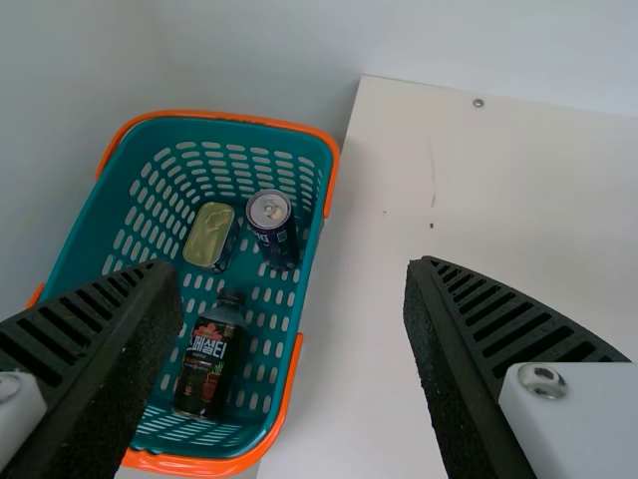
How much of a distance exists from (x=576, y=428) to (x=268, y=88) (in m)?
0.642

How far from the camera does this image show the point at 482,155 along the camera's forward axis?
50.5cm

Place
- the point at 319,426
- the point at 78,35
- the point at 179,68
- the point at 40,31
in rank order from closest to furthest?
the point at 319,426
the point at 40,31
the point at 78,35
the point at 179,68

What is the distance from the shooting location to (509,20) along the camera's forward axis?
450 millimetres

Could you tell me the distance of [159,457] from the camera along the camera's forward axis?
1.075 ft

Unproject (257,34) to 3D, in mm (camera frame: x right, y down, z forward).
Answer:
(-86, -281, 545)

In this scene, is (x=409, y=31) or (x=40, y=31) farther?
(x=409, y=31)

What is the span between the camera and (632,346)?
1.319 feet

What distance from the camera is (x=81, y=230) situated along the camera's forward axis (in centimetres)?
40.7

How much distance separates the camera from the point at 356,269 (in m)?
0.446

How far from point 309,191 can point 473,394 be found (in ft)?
1.636

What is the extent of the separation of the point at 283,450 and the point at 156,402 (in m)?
0.226

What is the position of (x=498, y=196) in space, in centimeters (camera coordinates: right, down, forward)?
(22.3, -4.6, 48.0)

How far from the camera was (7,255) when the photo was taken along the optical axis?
46.1cm

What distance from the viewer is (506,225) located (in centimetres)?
46.3

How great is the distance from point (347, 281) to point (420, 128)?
23.9 centimetres

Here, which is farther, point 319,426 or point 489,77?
point 489,77

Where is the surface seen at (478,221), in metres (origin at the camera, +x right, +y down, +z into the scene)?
(0.193, -0.015, 0.466)

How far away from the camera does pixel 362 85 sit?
0.560m

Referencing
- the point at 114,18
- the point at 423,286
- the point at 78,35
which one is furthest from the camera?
the point at 114,18

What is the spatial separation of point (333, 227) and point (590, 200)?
12.55 inches

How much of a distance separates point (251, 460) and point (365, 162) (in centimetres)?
35.6

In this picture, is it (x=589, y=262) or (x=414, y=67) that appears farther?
(x=414, y=67)
